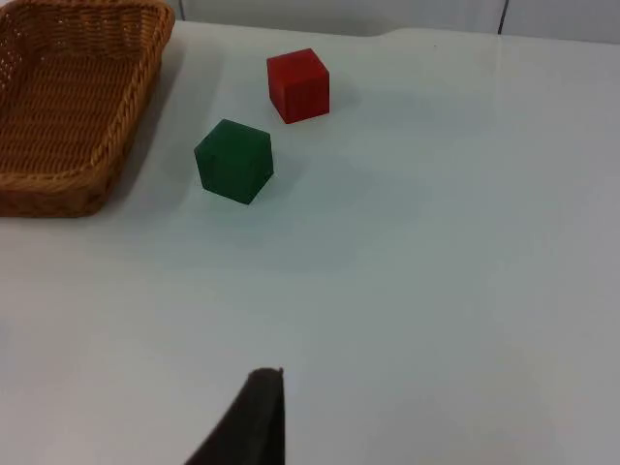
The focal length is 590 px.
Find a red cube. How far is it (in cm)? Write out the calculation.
Location: (298, 84)
Edges: (291, 53), (307, 119)
Apparent size = sqrt((307 - 291)^2 + (119 - 53)^2) = 68 px
Actual size: about 6.7 cm
Distance from the camera = focal length * actual size / apparent size = 590 * 6.7 / 68 = 58.1 cm
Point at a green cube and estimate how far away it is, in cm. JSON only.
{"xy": [234, 160], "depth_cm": 50.8}
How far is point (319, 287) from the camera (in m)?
0.476
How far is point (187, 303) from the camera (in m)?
0.468
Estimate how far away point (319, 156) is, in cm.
57.7
